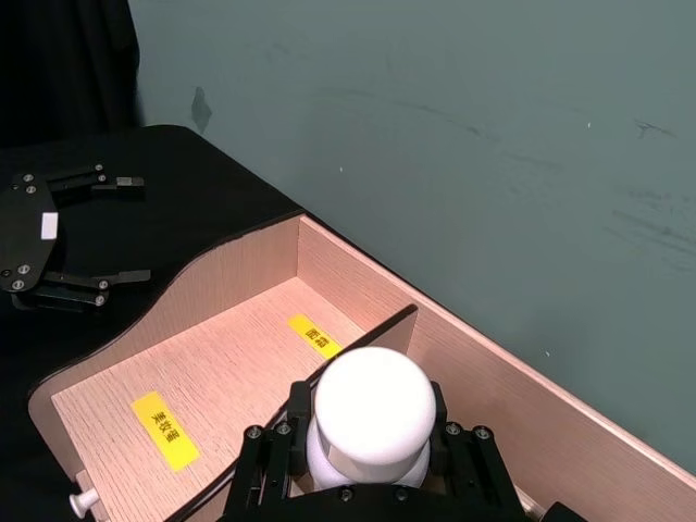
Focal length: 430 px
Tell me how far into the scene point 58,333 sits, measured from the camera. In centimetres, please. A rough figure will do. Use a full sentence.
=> From the lens, point 58,333 is about 37 centimetres away.
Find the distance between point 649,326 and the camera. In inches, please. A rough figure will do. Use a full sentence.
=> Looking through the camera, point 649,326 is about 12 inches away.
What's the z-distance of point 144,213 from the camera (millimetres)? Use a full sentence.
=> Point 144,213 is at a depth of 530 millimetres.
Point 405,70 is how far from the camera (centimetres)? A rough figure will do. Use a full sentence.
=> The camera is separated from point 405,70 by 39 centimetres.
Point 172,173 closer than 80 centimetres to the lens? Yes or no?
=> yes
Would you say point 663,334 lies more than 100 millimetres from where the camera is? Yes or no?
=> yes
